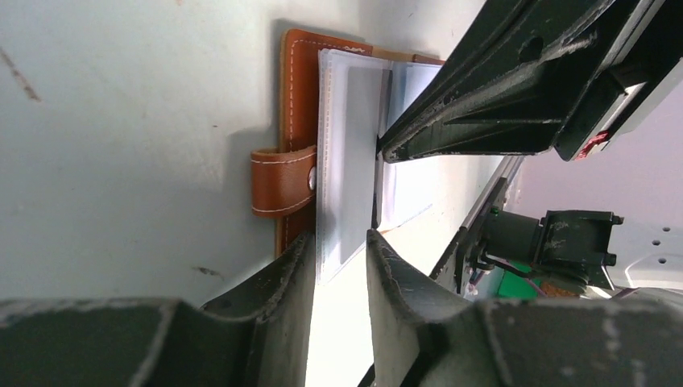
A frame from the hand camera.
Could you estimate how far the point at [581, 143] is from the camera?
0.150 metres
Measure how much further back the point at [527, 31] is relative to the point at [183, 158].
0.022 metres
I want to know how far the point at [244, 90] is from the camera.
0.112 metres
Please report the distance between the lens and the point at [148, 258].
0.097 metres
What depth would a depth sensor at the camera report for the point at [550, 61]?
0.137 metres
Give me the range from the camera to the point at [341, 280].
0.193 metres
